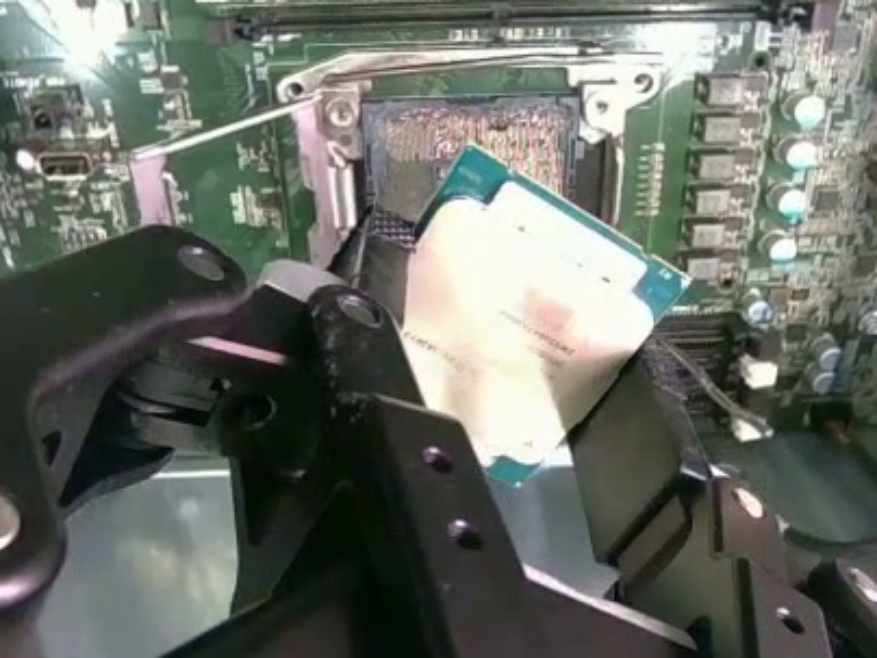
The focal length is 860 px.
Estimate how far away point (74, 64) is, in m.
0.226
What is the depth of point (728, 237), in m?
0.258
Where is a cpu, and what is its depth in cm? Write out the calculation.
Location: (519, 344)
Edge pixels: (408, 256), (609, 386)
Span in the image = √((609 − 408)² + (386 − 256)²) = 239 px
Actual span ≈ 4.3 cm
Depth = focal length × actual span / span in the image = 860 × 4.3 / 239 = 15.5 cm
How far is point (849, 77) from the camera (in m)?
0.236
